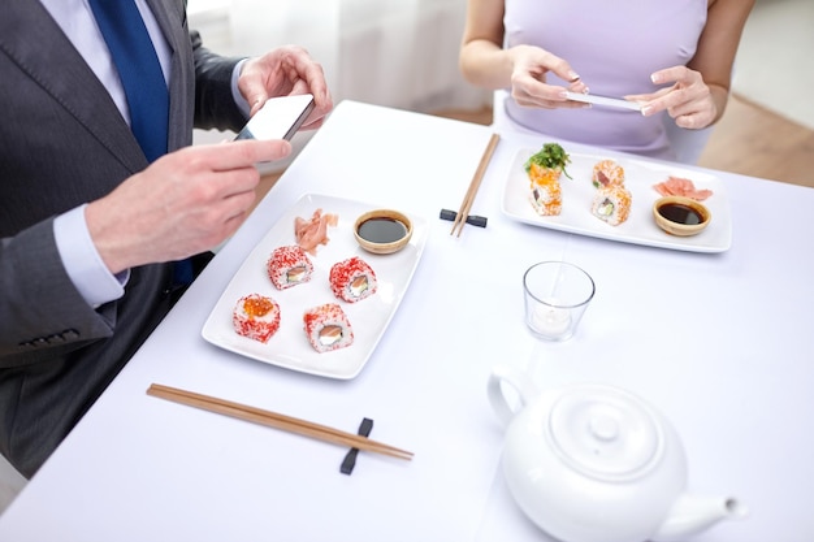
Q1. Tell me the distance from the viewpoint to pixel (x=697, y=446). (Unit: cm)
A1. 78.3 centimeters

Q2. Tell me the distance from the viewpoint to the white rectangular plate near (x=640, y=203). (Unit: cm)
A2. 103.5 centimeters

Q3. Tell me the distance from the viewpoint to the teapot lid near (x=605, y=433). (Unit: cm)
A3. 68.0 centimeters

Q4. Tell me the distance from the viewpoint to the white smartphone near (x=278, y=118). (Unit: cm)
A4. 91.0 centimeters

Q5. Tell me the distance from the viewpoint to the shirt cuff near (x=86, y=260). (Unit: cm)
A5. 77.9 centimeters

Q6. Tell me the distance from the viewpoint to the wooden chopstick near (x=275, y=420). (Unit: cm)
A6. 78.1 centimeters

